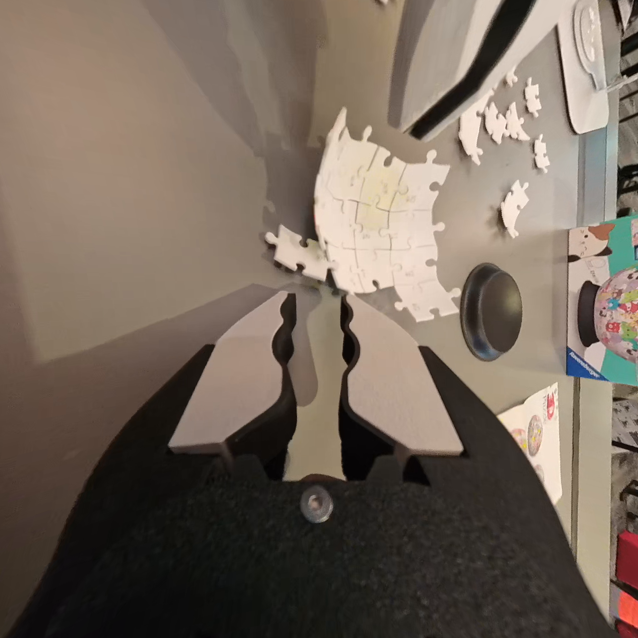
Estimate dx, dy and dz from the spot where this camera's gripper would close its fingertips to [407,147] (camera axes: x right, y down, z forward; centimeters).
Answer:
(6.5, -11.4, 5.1)

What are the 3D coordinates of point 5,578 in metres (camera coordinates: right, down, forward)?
(-0.108, 0.089, 0.092)

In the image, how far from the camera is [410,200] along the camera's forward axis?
0.548 feet

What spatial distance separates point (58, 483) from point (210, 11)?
21.1cm

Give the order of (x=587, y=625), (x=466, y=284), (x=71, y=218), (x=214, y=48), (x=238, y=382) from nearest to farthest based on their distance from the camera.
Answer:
(x=587, y=625) < (x=238, y=382) < (x=71, y=218) < (x=214, y=48) < (x=466, y=284)

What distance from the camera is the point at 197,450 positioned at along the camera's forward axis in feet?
0.20

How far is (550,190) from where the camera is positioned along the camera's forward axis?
321 mm

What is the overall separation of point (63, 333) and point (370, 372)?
0.370 feet

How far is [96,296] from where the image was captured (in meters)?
0.10

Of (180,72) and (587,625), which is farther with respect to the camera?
(180,72)

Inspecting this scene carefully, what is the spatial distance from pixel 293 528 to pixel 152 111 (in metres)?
0.16

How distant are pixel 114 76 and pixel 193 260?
7.6cm

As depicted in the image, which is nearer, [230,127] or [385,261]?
[230,127]

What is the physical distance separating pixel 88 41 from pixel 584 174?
55.0 cm

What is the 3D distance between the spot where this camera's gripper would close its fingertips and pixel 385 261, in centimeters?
5.8

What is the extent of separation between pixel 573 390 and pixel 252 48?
1.644 ft

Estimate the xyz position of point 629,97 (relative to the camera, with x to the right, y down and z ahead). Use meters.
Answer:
(2.889, -2.057, 2.490)

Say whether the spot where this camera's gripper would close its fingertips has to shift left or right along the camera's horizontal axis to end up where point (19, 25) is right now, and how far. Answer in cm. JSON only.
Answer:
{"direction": "left", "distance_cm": 10.3}

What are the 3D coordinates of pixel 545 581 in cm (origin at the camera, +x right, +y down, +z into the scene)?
(3.7, 4.2, 4.3)

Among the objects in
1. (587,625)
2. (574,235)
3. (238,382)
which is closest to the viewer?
(587,625)

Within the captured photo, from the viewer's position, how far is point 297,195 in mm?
149

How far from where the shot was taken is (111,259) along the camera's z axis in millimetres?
107

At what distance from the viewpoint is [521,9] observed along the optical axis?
0.249 ft

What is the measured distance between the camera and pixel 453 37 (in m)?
0.07

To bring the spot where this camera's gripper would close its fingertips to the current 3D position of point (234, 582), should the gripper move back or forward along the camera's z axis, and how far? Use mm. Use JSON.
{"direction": "back", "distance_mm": 103}

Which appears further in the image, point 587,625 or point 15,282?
point 15,282

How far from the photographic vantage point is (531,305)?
0.30 meters
